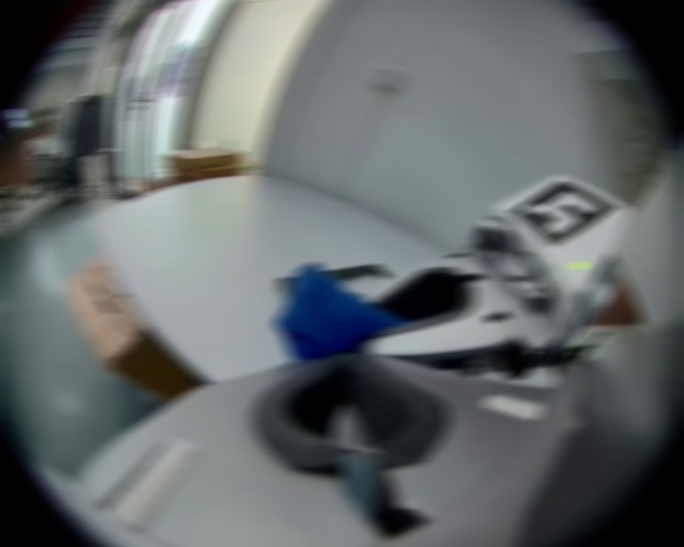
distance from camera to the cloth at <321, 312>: 8.8 cm
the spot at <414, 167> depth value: 49.4 cm
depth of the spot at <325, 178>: 57.0 cm
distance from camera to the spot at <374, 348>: 9.6 cm
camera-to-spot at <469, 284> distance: 9.7 cm
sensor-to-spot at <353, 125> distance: 45.2 cm
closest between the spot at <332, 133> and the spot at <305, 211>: the spot at <305, 211>
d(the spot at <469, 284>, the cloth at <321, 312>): 10.3 cm
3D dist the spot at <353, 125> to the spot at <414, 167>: 26.4 cm
